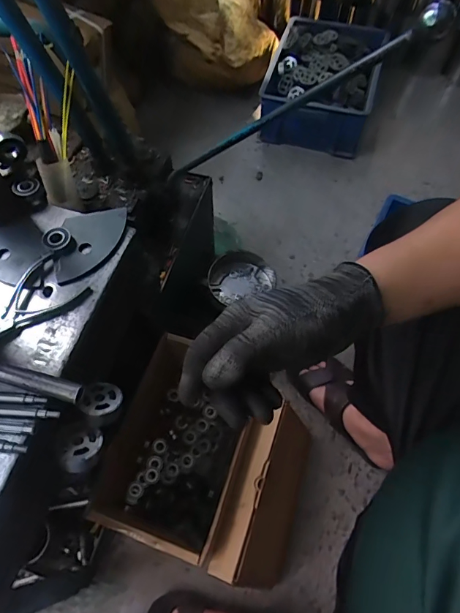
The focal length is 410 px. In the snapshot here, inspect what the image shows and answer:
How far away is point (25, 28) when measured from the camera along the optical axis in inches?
19.22

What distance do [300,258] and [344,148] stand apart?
0.409m

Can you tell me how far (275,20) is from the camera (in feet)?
5.165

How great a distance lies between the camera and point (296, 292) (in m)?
0.307

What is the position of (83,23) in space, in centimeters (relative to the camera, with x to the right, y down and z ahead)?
(-32.9, -63.6, 92.7)

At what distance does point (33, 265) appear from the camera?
48.5 centimetres

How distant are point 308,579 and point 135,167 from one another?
0.768 meters

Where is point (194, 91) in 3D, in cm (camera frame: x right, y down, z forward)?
(-11.8, -71.6, 138.3)

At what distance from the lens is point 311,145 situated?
1.235m

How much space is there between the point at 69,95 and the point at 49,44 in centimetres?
6.6

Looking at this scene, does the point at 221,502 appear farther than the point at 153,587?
No

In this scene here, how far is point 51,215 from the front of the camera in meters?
0.540

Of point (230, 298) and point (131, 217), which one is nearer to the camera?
point (131, 217)

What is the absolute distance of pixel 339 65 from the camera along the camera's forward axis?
1.198 meters

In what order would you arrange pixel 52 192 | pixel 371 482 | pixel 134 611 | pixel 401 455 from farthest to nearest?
pixel 371 482
pixel 134 611
pixel 52 192
pixel 401 455

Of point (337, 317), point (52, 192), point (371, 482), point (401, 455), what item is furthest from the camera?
point (371, 482)

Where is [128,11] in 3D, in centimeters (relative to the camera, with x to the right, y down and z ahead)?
(-27.8, -80.4, 112.9)

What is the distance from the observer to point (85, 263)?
0.501m

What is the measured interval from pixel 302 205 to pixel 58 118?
762mm

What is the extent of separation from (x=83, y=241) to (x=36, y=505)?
506mm

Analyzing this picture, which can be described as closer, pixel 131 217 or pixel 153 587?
pixel 131 217

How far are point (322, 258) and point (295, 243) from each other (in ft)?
0.275

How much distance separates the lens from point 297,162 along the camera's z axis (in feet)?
4.036
